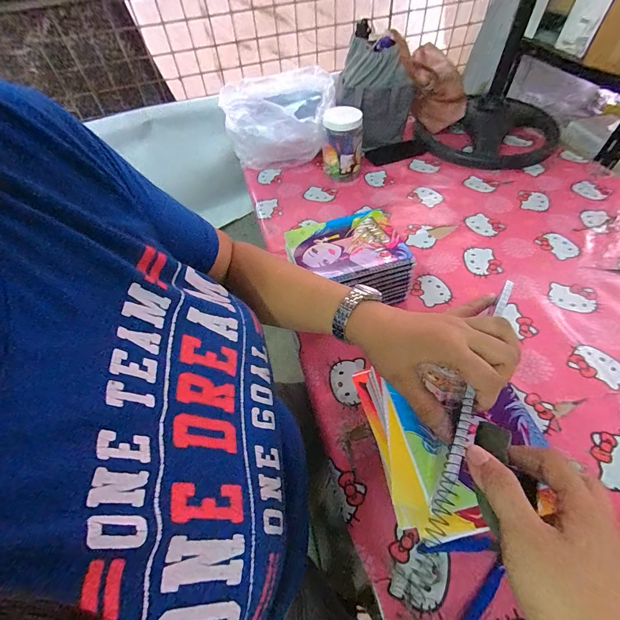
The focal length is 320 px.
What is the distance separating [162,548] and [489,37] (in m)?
1.595

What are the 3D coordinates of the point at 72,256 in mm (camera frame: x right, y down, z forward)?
(-141, -31, 192)

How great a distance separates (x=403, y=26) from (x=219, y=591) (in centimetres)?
129.9

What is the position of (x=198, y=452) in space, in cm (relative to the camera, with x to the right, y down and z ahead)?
(-7.4, 9.5, 21.6)

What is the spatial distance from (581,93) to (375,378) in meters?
1.518

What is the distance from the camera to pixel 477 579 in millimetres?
384

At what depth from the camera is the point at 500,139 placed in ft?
3.110

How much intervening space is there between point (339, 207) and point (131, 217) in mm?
660

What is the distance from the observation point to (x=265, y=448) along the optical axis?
26.2 cm

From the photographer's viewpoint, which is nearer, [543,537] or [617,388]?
[543,537]

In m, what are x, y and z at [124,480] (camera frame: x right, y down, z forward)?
(-0.098, 0.089, 0.171)

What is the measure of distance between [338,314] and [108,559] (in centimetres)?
23.2

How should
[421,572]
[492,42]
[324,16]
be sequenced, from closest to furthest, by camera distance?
[421,572] → [324,16] → [492,42]

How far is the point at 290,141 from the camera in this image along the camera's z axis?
83.6cm

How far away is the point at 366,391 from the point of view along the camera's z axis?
476 millimetres

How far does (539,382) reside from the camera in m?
0.525

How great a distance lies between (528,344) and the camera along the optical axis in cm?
57.0

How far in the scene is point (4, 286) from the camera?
16.1 centimetres

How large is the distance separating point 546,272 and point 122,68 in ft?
3.665

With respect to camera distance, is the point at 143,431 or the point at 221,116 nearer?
the point at 143,431

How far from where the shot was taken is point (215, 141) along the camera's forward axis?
0.977m

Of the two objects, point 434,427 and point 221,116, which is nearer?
point 434,427

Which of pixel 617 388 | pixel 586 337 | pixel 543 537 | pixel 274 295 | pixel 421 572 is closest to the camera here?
pixel 543 537
